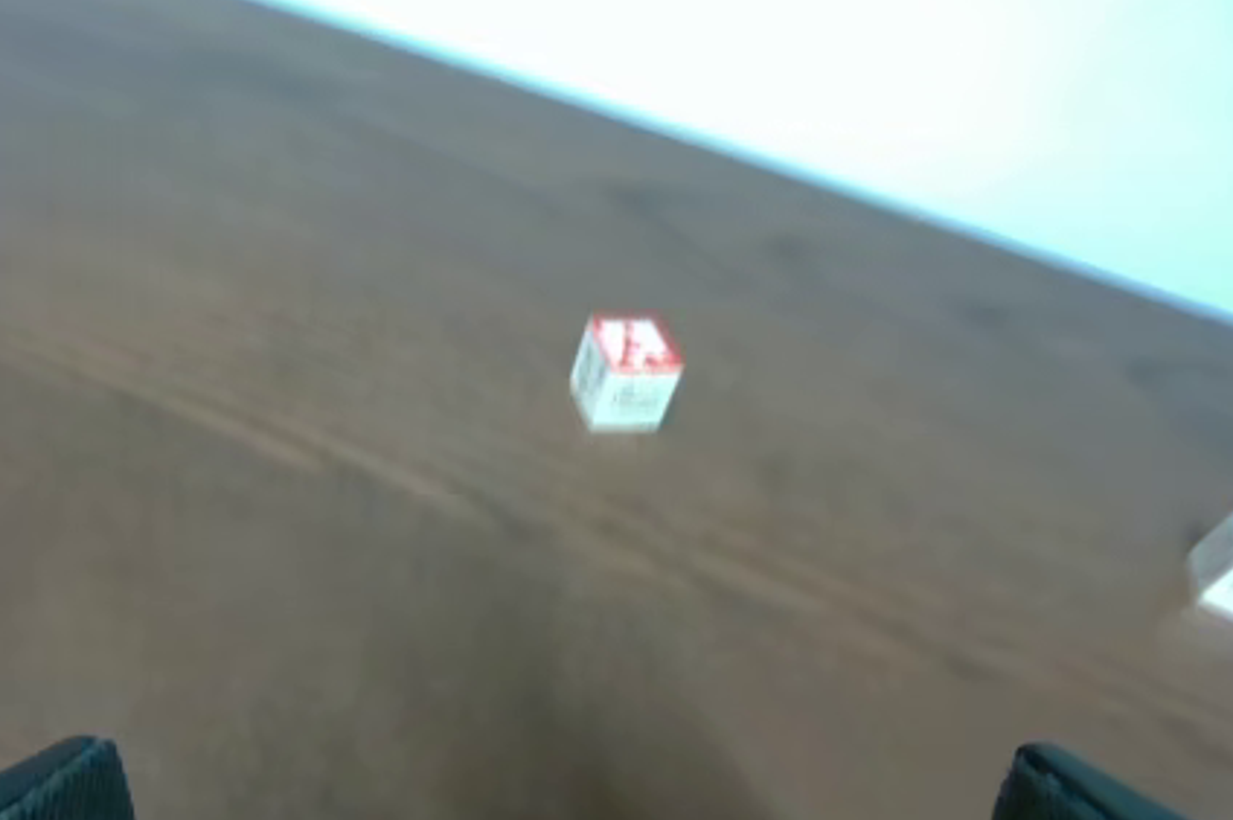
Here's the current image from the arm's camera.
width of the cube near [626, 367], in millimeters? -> 43 mm
